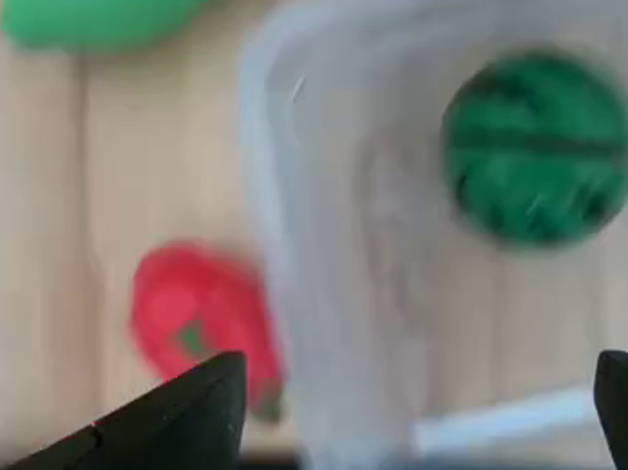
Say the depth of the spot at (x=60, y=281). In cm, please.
Somewhere near 25.3 centimetres.
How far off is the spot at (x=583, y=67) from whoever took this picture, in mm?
Somewhere near 156 millimetres.
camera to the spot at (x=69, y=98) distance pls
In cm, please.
25.4 centimetres.
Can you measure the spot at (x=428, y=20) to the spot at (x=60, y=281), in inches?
Straight line: 7.1 inches.
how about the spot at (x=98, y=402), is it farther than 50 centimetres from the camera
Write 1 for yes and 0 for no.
0
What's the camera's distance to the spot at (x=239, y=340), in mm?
About 190 millimetres from the camera.
